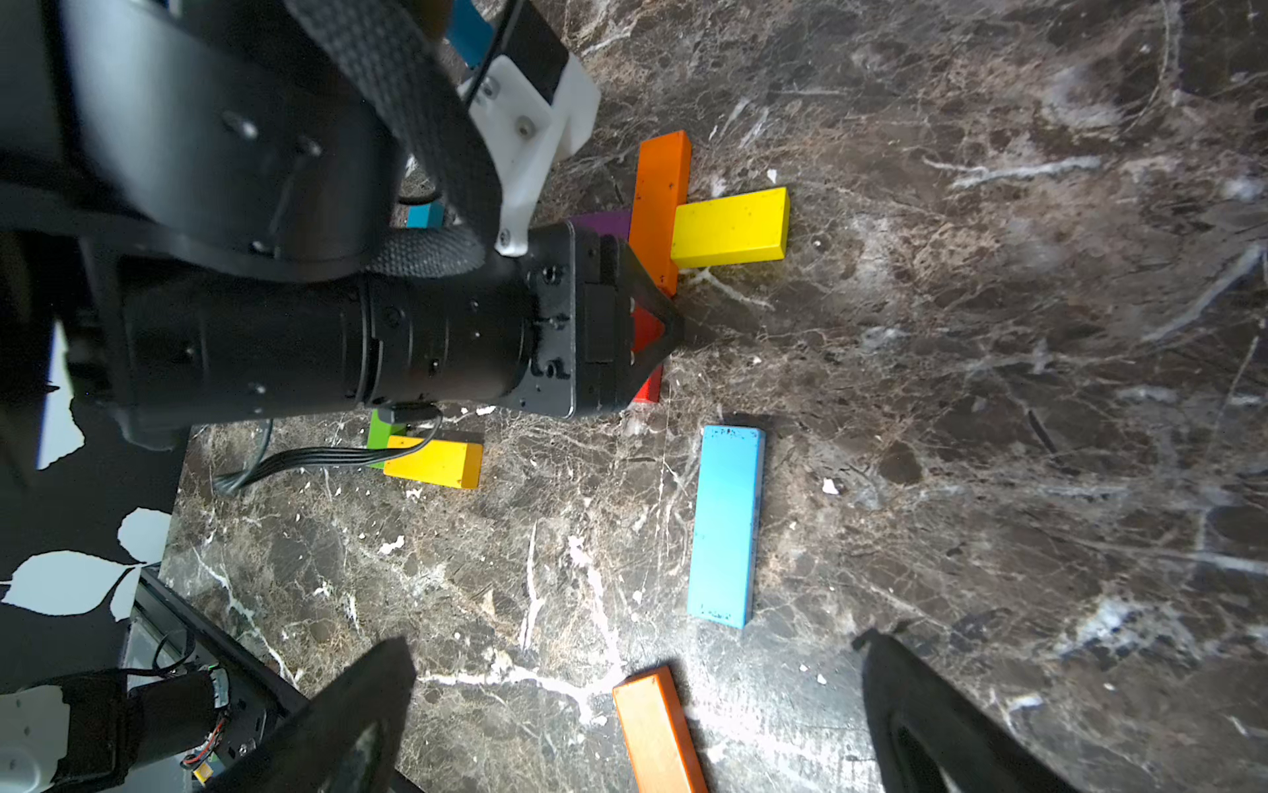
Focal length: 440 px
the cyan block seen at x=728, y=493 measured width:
1.1 inches.
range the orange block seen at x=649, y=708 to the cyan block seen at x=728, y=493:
4.2 inches.
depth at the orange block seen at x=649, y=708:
8.6 inches.
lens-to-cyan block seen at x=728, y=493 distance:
8.4 inches.
